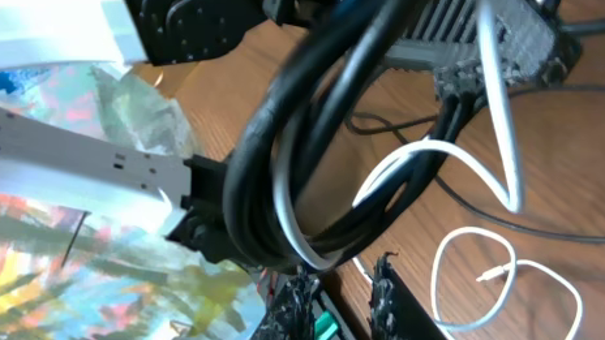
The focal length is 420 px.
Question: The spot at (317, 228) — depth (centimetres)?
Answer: 51.7

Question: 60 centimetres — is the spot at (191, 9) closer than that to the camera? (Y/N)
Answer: Y

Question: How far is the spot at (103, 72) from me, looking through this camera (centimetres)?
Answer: 87.6

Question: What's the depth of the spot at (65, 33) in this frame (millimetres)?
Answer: 238

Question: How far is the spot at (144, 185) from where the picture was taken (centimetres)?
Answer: 38.1

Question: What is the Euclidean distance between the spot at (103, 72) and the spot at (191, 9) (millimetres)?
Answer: 742

